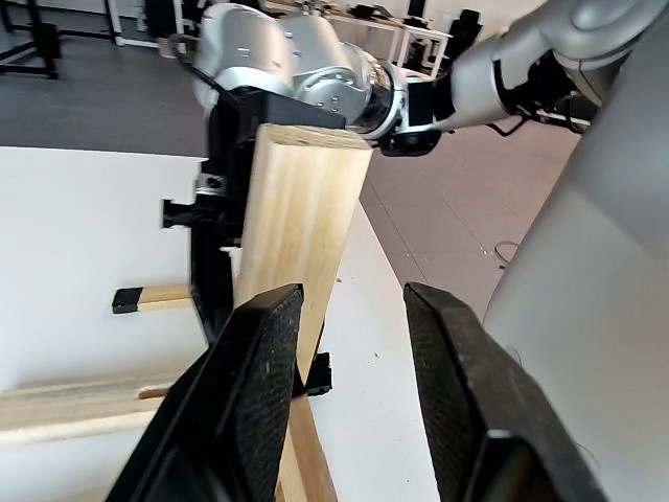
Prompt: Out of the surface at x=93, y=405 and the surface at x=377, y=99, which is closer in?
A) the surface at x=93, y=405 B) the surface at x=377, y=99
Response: A

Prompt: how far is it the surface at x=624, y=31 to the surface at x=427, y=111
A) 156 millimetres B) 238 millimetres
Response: A

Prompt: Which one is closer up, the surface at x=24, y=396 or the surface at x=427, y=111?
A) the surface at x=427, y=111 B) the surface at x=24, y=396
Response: B

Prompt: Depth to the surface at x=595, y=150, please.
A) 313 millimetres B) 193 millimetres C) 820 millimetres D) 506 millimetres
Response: B

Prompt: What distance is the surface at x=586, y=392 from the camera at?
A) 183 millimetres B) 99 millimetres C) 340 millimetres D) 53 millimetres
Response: A

